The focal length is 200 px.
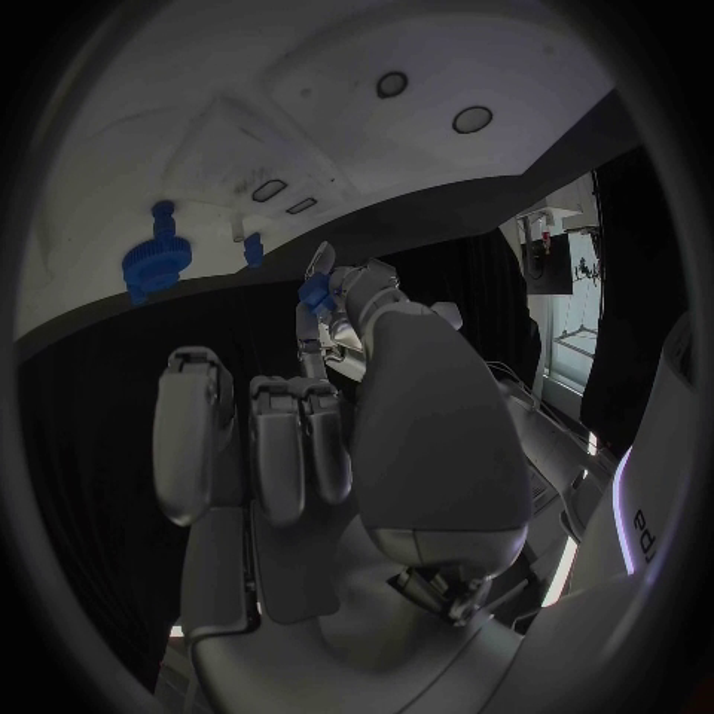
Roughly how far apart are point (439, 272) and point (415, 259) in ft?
0.547

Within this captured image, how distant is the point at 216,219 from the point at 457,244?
131.5cm

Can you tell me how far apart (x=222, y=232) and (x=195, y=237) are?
0.024 metres

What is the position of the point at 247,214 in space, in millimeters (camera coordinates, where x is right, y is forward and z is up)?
(-83, 131, 90)

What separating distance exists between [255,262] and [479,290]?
1.340m

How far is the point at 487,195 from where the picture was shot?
188 millimetres

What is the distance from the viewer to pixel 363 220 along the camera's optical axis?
24.0 centimetres

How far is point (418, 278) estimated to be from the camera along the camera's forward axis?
42.75 inches

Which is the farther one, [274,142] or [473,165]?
[473,165]

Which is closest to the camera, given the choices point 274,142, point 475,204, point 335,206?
point 274,142

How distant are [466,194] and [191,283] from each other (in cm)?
38.4

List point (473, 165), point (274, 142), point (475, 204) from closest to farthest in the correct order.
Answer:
point (274, 142) → point (473, 165) → point (475, 204)

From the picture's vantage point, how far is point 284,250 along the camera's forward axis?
0.904ft

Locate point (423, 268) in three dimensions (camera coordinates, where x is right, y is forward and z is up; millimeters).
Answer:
(415, 1078, 407)

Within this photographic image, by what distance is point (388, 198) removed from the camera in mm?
182

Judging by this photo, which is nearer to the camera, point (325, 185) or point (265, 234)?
point (325, 185)

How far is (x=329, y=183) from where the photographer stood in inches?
4.91

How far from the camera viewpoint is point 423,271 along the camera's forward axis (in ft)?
3.549

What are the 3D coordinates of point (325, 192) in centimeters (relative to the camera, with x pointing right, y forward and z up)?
(-2.1, 13.6, 10.3)

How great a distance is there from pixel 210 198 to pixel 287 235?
0.137 metres

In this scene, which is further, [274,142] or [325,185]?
[325,185]

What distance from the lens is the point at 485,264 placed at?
1080mm

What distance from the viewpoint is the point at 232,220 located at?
5.06 inches
